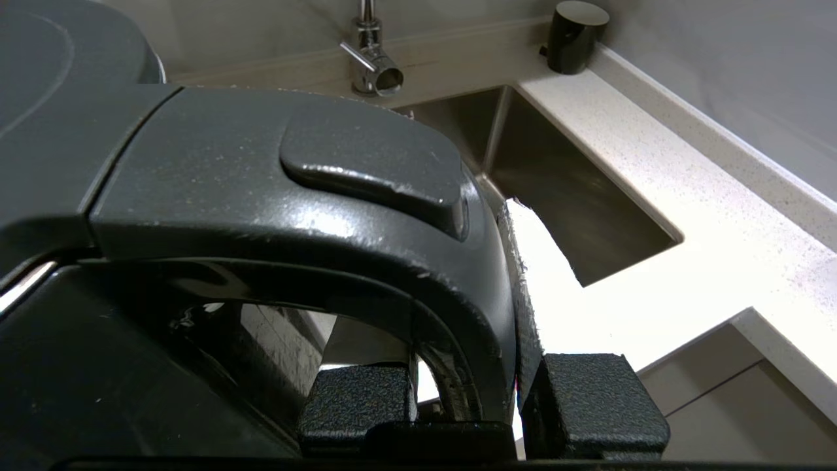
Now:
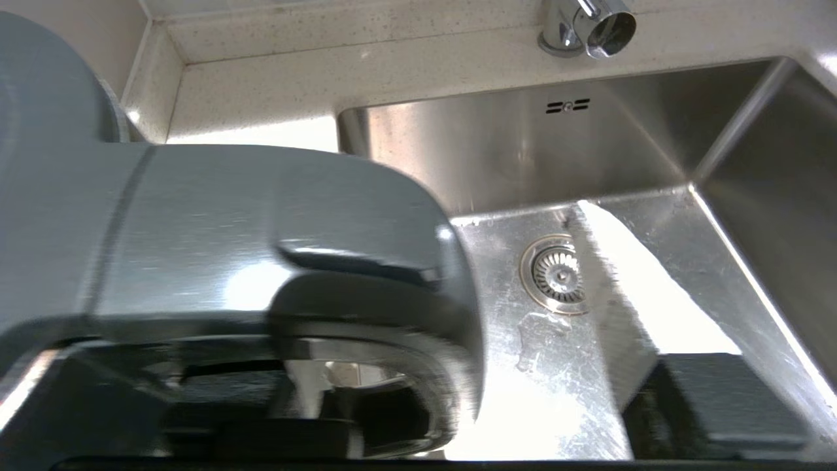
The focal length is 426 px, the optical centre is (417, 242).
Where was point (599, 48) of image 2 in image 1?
[385, 90]
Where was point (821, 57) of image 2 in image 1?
[522, 84]
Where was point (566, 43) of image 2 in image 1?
[369, 88]
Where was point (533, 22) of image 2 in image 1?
[347, 76]
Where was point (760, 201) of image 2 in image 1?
[520, 176]
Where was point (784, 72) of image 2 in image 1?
[508, 94]
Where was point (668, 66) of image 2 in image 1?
[438, 96]
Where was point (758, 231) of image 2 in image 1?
[524, 196]
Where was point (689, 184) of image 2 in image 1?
[482, 174]
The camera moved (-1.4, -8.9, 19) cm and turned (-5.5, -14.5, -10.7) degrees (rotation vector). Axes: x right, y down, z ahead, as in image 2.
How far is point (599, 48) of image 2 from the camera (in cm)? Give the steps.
In image 1: (385, 90)
Lens distortion: small
Corrected for the turn = (385, 90) rotated by (5.5, 14.5, 10.7) degrees = (529, 45)
Parallax in x = 529 - 599 = -70 px
Pixels from centre = 529 - 417 = 112 px
Depth = (focal length * move right - pixels from centre * move ahead) / parallax = (426 * (-1.4) - 112 * 19) / (-70) = (-596.4 - 2128) / (-70) = -2724.4 / (-70) = 38.9 cm
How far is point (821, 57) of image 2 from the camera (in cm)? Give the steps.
In image 1: (522, 84)
Lens distortion: small
Corrected for the turn = (522, 84) rotated by (5.5, 14.5, 10.7) degrees = (692, 51)
Parallax in x = 692 - 821 = -129 px
Pixels from centre = 692 - 417 = 275 px
Depth = (focal length * move right - pixels from centre * move ahead) / parallax = (426 * (-1.4) - 275 * 19) / (-129) = (-596.4 - 5225) / (-129) = -5821.4 / (-129) = 45.1 cm
